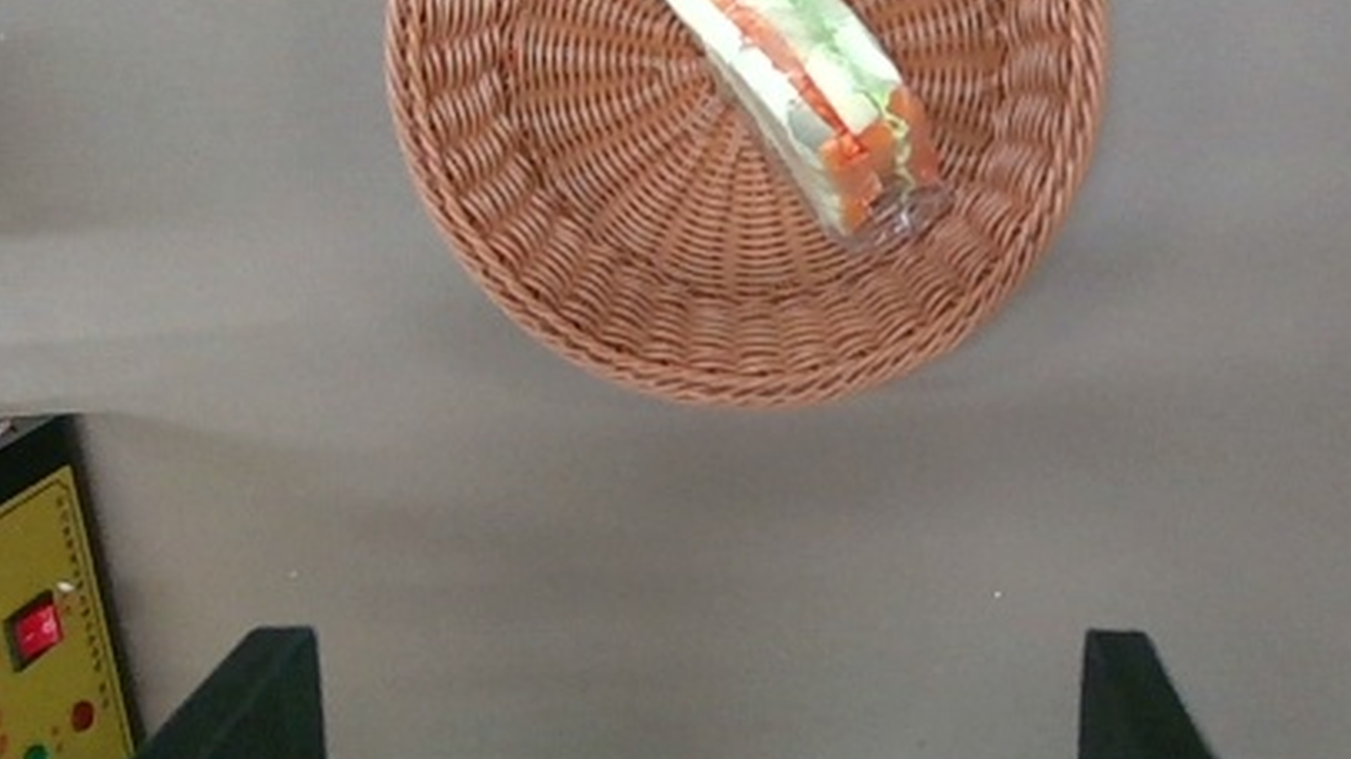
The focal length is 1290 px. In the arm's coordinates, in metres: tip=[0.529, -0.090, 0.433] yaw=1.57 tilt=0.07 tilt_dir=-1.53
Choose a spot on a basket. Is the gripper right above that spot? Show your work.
Basket: pixel (517, 184)
Spot straight below the gripper: (834, 216)
Gap right in the image ≈ -0.144 m
Gap up in the image ≈ 0.007 m
Image right, in the arm's axes = (cos(yaw), sin(yaw)) = (cos(1.57), sin(1.57)) = (0.001, 1.000)
Image up, in the arm's axes = (-sin(yaw), cos(yaw)) = (-1.000, 0.001)
Move = gap right · image right + gap up · image up = -0.144 · (0.001, 1.000) + 0.007 · (-1.000, 0.001) = (-0.007, -0.144) m
New position = tip + move = (0.529, -0.090) + (-0.007, -0.144) = (0.522, -0.234) m
Length of the move = √((-0.007)² + (-0.144)²) = 0.144 m
Lined up (within 0.02 m)? 0.144 ≥ 0.02, so no
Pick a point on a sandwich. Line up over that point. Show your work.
Sandwich: pixel (793, 64)
Spot straight below the gripper: (834, 216)
Gap right in the image ≈ -0.013 m
Gap up in the image ≈ 0.062 m
Image right, in the arm's axes = (cos(yaw), sin(yaw)) = (cos(1.57), sin(1.57)) = (0.001, 1.000)
Image up, in the arm's axes = (-sin(yaw), cos(yaw)) = (-1.000, 0.001)
Move = gap right · image right + gap up · image up = -0.013 · (0.001, 1.000) + 0.062 · (-1.000, 0.001) = (-0.062, -0.013) m
New position = tip + move = (0.529, -0.090) + (-0.062, -0.013) = (0.467, -0.103) m
Length of the move = √((-0.062)² + (-0.013)²) = 0.063 m
Lined up before moving (within 0.02 m)? 0.063 ≥ 0.02, so no
